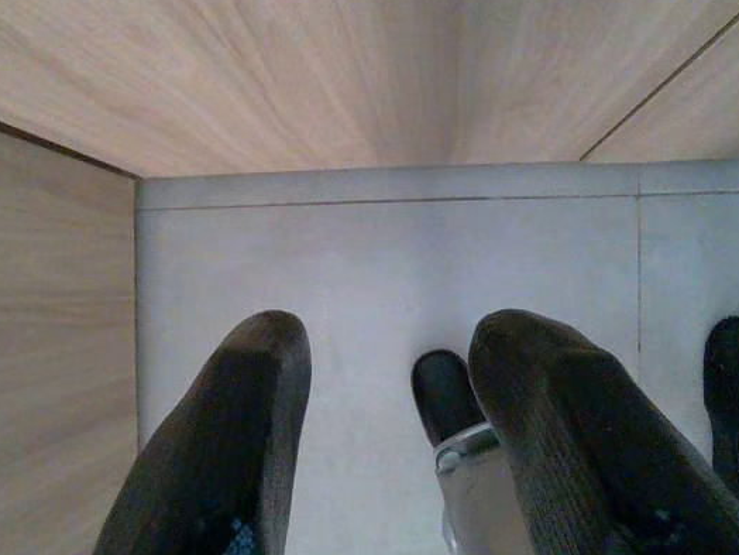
Input: The spot at pixel (213,372) and the spot at pixel (428,417): which one is nearer to the camera? Use a full sentence.
Output: Of the spot at pixel (213,372) and the spot at pixel (428,417), the one in front from the camera's view is the spot at pixel (213,372).
Input: Figure out the depth difference between the spot at pixel (418,437) and the closer spot at pixel (171,425)
In inches, please. Roughly is fine. Use a full sentence.
Output: Relative to the spot at pixel (171,425), the spot at pixel (418,437) is further back by 23 inches.
Input: the depth at the spot at pixel (205,31) in inches? Roughly is fine. Use a full sentence.
Output: The estimated depth of the spot at pixel (205,31) from the camera is 12 inches.
Input: depth from camera for the spot at pixel (663,370)
In inches, please. Roughly is fine. Use a full sentence.
Output: The estimated depth of the spot at pixel (663,370) from the camera is 25 inches.
Input: camera to the spot at pixel (81,465) distance pls
In inches, please. Roughly is fine. Use a full sentence.
Output: The camera depth at the spot at pixel (81,465) is 22 inches.
Input: What is the Euclidean distance between the spot at pixel (171,425) and the spot at pixel (663,370) in inches? Roughly is fine. Use a full sentence.
Output: The real-world distance between the spot at pixel (171,425) and the spot at pixel (663,370) is approximately 26 inches.
